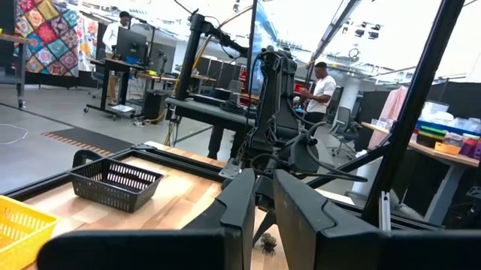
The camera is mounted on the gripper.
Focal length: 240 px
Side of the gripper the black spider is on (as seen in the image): right
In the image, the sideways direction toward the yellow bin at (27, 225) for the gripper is left.
